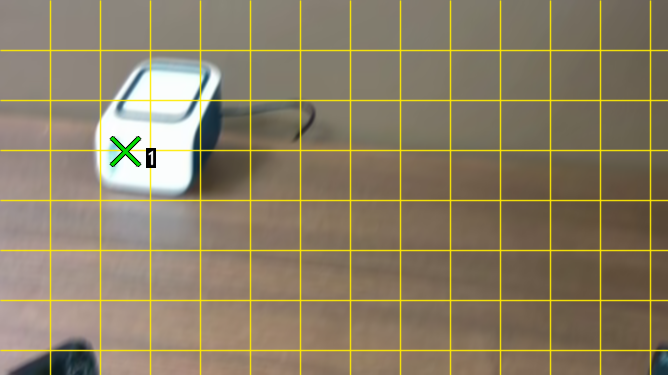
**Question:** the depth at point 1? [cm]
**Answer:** Approximately 51 cm

